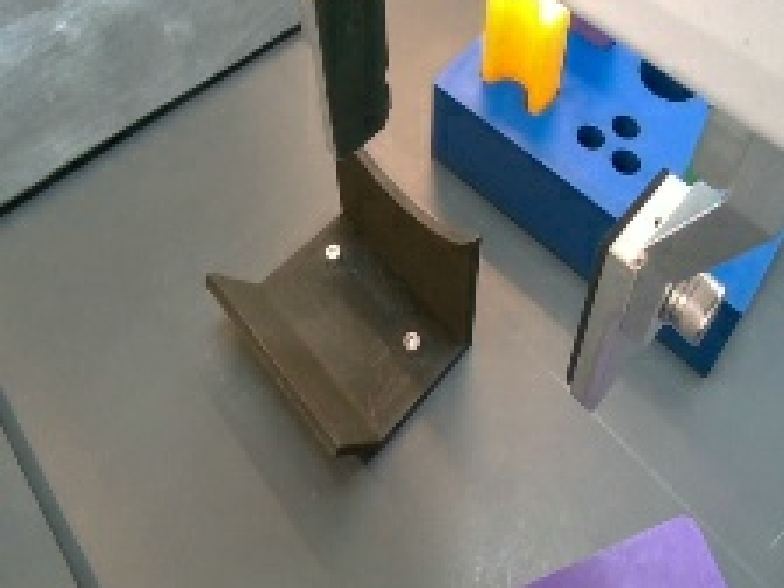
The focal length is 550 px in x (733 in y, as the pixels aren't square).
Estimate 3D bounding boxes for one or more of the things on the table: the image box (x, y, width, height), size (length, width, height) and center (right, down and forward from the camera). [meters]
1. black plastic bracket: [206, 154, 274, 301], [0.118, 0.104, 0.062], [-0.029, 0.010, 0.322] m

